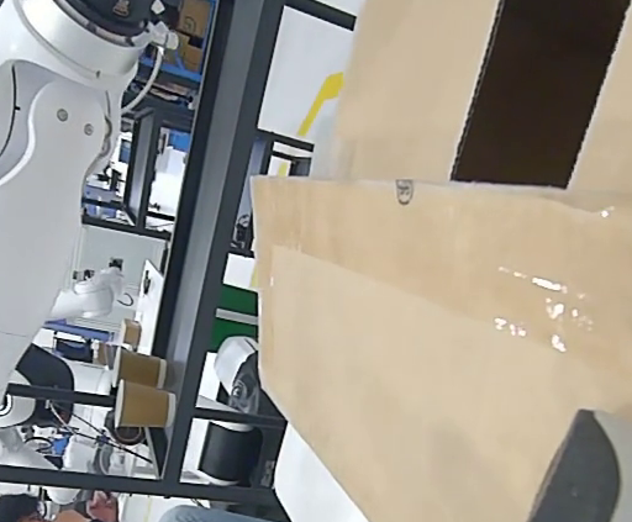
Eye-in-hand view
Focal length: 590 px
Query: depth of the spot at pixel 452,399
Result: 0.157 m
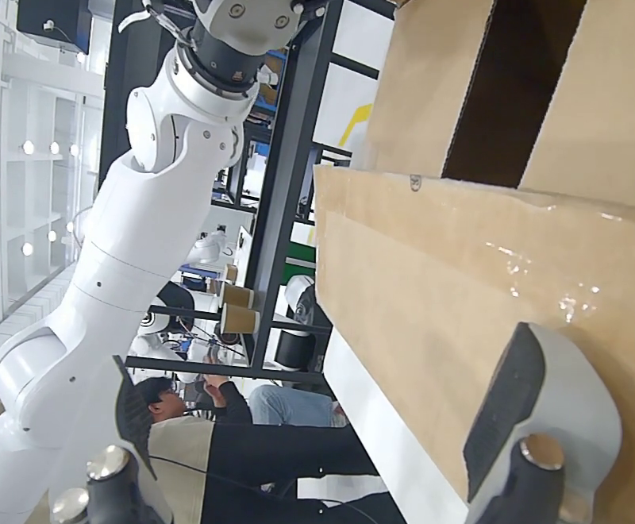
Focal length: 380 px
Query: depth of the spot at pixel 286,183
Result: 0.797 m
